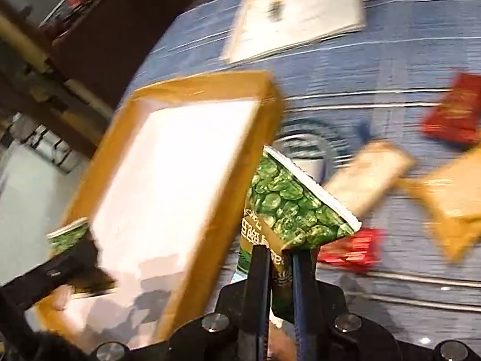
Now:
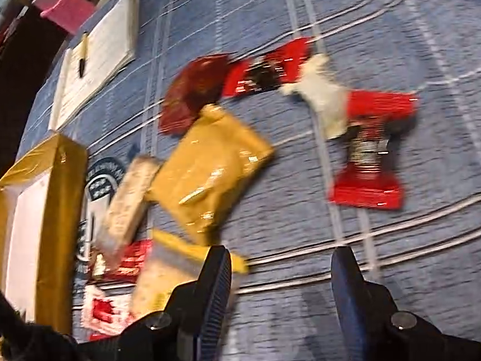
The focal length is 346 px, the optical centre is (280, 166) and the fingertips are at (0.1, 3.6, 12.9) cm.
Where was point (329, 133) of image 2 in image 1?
out of view
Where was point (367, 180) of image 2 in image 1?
out of view
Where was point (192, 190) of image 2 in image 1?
[468, 208]
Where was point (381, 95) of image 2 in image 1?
out of view
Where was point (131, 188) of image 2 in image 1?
[371, 170]
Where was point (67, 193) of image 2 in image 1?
[263, 140]
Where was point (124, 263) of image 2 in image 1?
[344, 246]
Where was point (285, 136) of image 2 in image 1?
out of view
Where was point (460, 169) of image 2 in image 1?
out of view
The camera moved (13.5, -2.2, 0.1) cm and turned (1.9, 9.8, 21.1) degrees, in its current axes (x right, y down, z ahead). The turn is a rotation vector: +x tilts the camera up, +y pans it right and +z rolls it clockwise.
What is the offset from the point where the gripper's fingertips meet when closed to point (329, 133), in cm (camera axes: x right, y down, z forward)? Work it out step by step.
In image 1: out of view, so can't triangulate
Depth ≈ 18.4 cm
Right of the camera = (x − centre x) × depth / focal length = (329 − 280) × 18.4 / 346 = 2.6 cm
Down from the camera = (y − centre y) × depth / focal length = (133 − 166) × 18.4 / 346 = -1.8 cm
Offset = (right, down, depth) − fingertips = (2.6, -1.8, 18.4) − (0.1, 3.6, 12.9) = (2.5, -5.4, 5.5) cm
Would the fingertips close on that exact spot? no
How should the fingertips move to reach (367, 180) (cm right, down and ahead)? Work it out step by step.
In image 1: out of view, so can't triangulate
Depth ≈ 16.0 cm
Right of the camera = (x − centre x) × depth / focal length = (367 − 280) × 16.0 / 346 = 4.0 cm
Down from the camera = (y − centre y) × depth / focal length = (180 − 166) × 16.0 / 346 = 0.6 cm
Offset = (right, down, depth) − fingertips = (4.0, 0.6, 16.0) − (0.1, 3.6, 12.9) = (3.9, -3.0, 3.1) cm
Would the fingertips close on that exact spot? no
